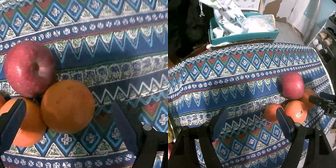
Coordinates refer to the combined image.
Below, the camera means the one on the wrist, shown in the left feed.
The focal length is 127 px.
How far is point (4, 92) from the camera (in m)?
0.20
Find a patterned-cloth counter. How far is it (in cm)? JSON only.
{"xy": [135, 50], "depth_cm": 17.1}
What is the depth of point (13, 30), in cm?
21.6
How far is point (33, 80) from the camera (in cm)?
13.7
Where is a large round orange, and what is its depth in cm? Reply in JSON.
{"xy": [67, 106], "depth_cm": 12.2}
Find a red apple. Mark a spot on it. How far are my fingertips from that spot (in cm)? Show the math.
Where the fingertips would meet: at (69, 102), depth: about 12.9 cm
Red apple: at (31, 68), depth: about 13.6 cm
Forward = object depth - fingertip depth = 13.6 - 12.9 = 0.7 cm
Right of the fingertips: about -4.2 cm
Down from the fingertips: about -3.6 cm
Total distance = sqrt(forward^2 + right^2 + down^2) = sqrt(0.7^2 + (-4.2)^2 + (-3.6)^2) = 5.6 cm
